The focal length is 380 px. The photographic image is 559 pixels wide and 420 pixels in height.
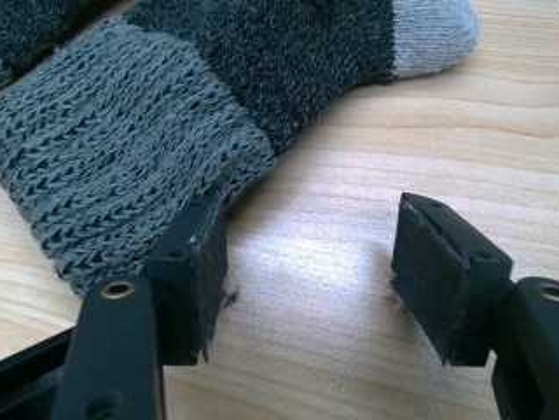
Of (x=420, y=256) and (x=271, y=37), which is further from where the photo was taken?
(x=271, y=37)

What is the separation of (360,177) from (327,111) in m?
0.031

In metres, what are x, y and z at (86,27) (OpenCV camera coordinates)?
(-0.085, -0.080, 0.166)

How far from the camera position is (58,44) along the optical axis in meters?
0.157

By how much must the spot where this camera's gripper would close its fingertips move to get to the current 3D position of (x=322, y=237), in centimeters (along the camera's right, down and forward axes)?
(0.4, 0.2, 0.4)

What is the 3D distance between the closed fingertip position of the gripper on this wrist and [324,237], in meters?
0.006

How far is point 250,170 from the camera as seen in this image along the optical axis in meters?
0.111

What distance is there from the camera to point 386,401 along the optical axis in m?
0.094

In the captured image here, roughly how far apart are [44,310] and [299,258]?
0.239 ft

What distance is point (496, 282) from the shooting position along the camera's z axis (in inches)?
2.59

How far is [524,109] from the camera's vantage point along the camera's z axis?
0.468 feet

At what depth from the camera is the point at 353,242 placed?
11.5cm

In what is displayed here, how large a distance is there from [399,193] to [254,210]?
0.048 m

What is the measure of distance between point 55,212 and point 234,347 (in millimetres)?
60

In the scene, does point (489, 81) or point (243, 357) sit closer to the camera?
point (243, 357)

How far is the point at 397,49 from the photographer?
13.9cm

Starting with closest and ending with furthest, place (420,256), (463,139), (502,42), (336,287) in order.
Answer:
(420,256) → (336,287) → (463,139) → (502,42)

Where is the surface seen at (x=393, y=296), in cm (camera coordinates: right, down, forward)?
(3.2, 2.4, 10.7)

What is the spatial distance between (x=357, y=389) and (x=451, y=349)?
3.4 centimetres

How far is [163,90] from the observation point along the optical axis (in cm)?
11.0

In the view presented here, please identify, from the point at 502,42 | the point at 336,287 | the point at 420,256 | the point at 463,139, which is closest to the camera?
the point at 420,256

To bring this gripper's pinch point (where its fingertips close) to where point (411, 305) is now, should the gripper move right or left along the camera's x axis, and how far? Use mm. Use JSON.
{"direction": "right", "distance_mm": 21}

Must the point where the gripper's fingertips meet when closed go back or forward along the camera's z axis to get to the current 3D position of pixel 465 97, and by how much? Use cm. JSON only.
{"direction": "forward", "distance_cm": 3.3}

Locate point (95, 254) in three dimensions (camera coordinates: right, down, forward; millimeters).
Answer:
(-44, 11, 91)

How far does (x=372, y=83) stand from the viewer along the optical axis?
0.486 feet

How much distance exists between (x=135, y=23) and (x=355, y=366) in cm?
12.4

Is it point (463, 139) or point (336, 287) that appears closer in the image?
point (336, 287)
